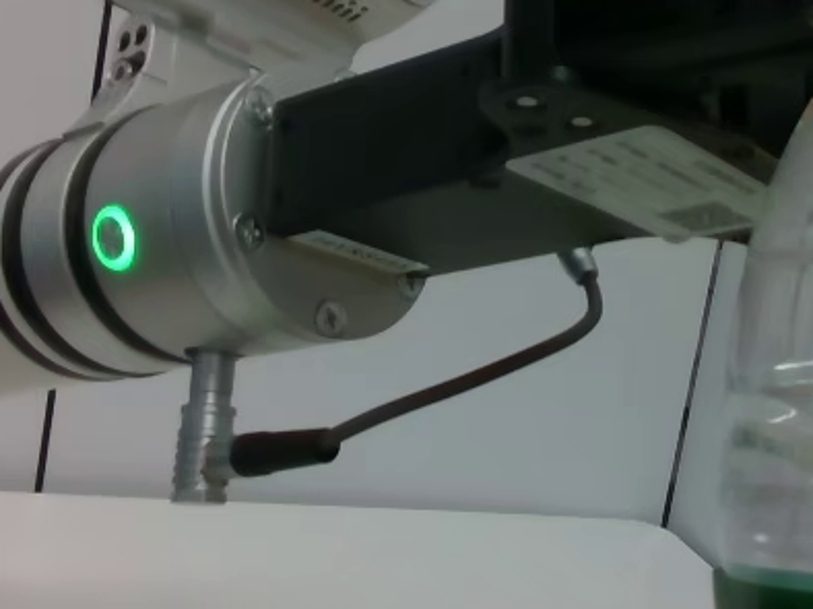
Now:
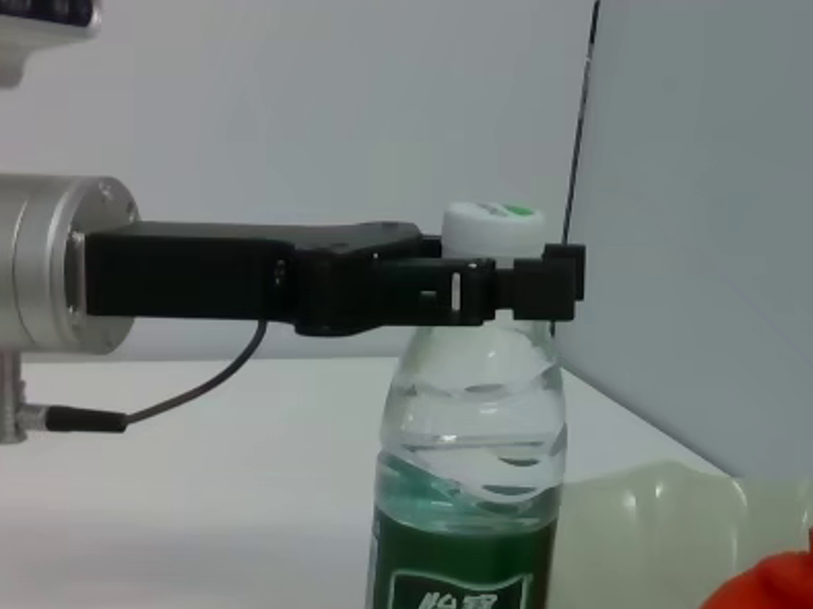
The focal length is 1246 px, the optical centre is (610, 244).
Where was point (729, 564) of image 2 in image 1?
out of view
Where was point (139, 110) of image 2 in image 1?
hidden
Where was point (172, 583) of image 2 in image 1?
out of view
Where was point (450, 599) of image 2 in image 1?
out of view
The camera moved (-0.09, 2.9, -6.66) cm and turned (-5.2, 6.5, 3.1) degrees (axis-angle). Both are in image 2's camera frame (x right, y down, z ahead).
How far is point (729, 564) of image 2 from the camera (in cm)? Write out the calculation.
Same point in image 1: out of view, so can't triangulate
Estimated depth ≈ 56.2 cm
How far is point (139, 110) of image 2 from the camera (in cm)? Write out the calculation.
Same point in image 1: hidden, so can't triangulate
Estimated depth ≈ 78.2 cm
